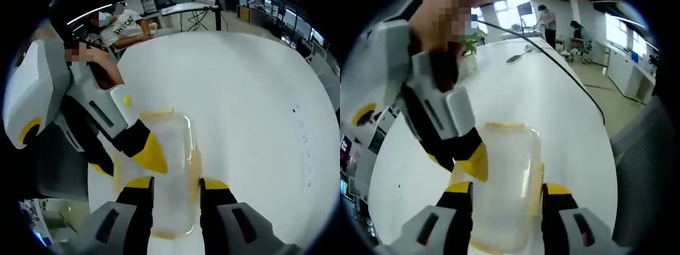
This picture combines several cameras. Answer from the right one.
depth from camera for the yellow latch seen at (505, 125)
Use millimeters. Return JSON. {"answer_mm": 181}
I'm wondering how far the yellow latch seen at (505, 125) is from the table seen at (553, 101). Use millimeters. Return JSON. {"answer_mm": 178}
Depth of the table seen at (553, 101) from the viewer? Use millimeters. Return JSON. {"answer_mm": 281}
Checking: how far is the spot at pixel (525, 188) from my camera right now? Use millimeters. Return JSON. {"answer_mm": 173}
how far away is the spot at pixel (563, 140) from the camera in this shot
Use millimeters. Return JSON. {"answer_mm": 211}
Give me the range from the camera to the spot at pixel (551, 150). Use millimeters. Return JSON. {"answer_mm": 203}
